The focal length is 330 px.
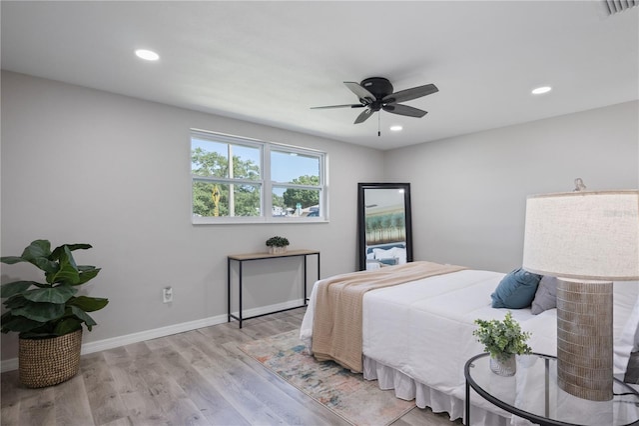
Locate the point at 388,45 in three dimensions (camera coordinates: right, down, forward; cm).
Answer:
(50, -121, 235)

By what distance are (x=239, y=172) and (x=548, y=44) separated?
338 cm

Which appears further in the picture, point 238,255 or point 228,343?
point 238,255

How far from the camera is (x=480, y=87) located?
123 inches

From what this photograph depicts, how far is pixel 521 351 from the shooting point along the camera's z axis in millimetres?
1425

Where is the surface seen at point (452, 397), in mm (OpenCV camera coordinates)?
(803, 1110, 1961)

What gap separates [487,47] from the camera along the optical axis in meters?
2.40

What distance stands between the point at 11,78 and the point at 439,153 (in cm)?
518

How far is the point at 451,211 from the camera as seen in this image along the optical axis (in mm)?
5090

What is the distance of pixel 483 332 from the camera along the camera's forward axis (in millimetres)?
1509

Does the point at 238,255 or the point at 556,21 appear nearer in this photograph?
the point at 556,21

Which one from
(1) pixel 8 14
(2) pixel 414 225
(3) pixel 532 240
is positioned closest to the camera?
(3) pixel 532 240

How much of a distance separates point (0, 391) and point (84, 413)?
2.73ft

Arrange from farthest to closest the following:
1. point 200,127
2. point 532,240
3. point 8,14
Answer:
1. point 200,127
2. point 8,14
3. point 532,240

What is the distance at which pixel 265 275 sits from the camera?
14.2 feet

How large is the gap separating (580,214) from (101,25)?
9.04 feet

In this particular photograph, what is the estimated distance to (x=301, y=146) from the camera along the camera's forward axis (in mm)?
4793

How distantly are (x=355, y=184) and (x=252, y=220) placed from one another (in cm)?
203

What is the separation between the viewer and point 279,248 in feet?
13.9

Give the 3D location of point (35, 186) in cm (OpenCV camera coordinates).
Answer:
(-249, -23, 285)

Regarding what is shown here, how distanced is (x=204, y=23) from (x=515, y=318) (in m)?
2.69

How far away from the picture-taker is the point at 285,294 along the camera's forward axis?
14.9 feet

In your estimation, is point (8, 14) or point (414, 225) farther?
point (414, 225)
